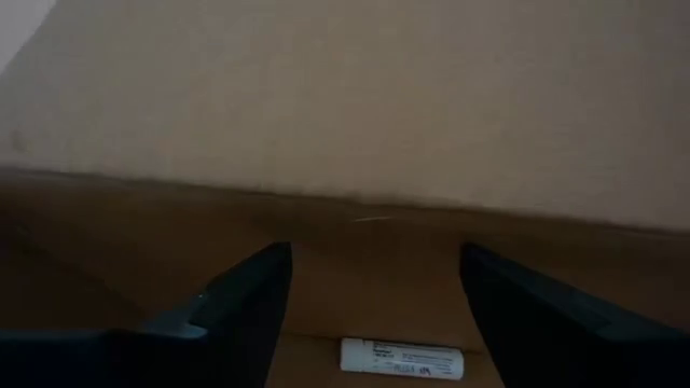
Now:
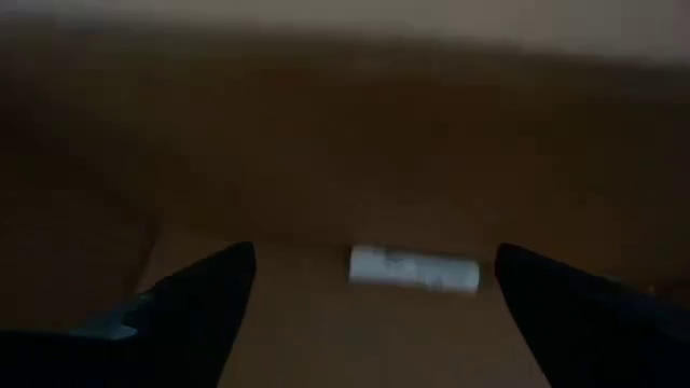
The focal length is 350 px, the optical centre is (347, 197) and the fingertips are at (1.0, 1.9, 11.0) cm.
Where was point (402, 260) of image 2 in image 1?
[390, 350]
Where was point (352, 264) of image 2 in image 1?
[342, 354]
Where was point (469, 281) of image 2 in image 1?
[454, 367]
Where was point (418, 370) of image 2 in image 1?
out of view
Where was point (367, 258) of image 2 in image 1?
[356, 349]
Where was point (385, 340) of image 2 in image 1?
out of view
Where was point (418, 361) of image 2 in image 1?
out of view
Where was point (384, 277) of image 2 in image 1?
[373, 364]
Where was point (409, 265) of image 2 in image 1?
[396, 354]
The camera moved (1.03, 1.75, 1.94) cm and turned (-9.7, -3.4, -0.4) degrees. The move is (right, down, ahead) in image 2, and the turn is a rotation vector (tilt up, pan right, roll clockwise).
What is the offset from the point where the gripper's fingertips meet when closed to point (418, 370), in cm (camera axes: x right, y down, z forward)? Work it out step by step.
Same point in image 1: out of view, so can't triangulate
Depth by eye ≈ 19.6 cm
Right of the camera = (x - centre x) * depth / focal length = (418 - 347) * 19.6 / 350 = 4.0 cm
Down from the camera = (y - centre y) * depth / focal length = (370 - 197) * 19.6 / 350 = 9.7 cm
From the fingertips = (right, down, depth) - fingertips = (4.0, 9.7, 19.6) - (1.0, 1.9, 11.0) = (3.0, 7.8, 8.6) cm
Between the fingers? no
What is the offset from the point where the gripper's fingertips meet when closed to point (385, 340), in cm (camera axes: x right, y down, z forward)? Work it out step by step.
Same point in image 1: out of view, so can't triangulate
Depth by eye ≈ 20.3 cm
Right of the camera = (x - centre x) * depth / focal length = (385 - 347) * 20.3 / 350 = 2.2 cm
Down from the camera = (y - centre y) * depth / focal length = (340 - 197) * 20.3 / 350 = 8.3 cm
From the fingertips = (right, down, depth) - fingertips = (2.2, 8.3, 20.3) - (1.0, 1.9, 11.0) = (1.2, 6.4, 9.3) cm
Between the fingers? no
